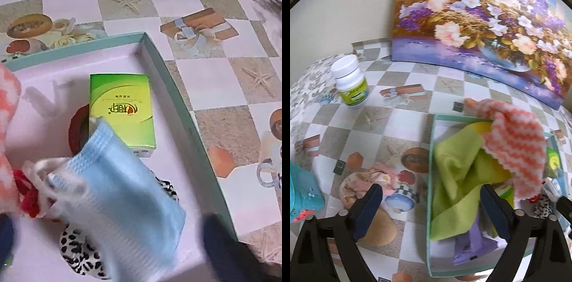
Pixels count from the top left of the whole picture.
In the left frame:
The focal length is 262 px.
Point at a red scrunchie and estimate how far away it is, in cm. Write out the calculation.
Location: (28, 196)
Edge pixels: (23, 173), (32, 218)
Size in pixels = √((32 − 23)² + (218 − 173)²) = 46 px
Real size ≈ 3.1 cm
Depth = focal length × real size / size in pixels = 262 × 3.1 / 46 = 17.7 cm
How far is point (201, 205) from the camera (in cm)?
20.3
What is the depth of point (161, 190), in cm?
15.2
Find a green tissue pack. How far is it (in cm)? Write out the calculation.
Location: (122, 111)
Edge pixels: (97, 117), (153, 112)
Size in pixels = √((153 − 97)² + (117 − 112)²) = 56 px
Real size ≈ 4.1 cm
Depth = focal length × real size / size in pixels = 262 × 4.1 / 56 = 19.2 cm
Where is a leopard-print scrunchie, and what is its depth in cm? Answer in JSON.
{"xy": [79, 251], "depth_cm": 14.6}
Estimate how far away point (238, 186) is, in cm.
21.4
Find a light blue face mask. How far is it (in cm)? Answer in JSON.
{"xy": [122, 200], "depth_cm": 14.6}
